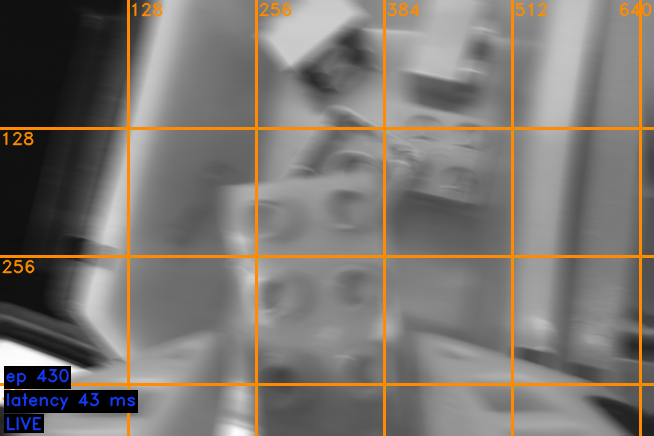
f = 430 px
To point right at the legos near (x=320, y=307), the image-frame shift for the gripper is up.
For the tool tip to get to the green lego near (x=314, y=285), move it 1 mm to the left, 22 mm up and 4 mm back.
